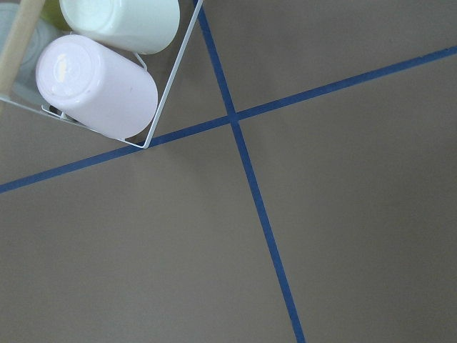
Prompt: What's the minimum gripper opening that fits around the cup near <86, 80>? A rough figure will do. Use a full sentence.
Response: The physical width of the cup near <86, 80> comes out to 0.06 metres.

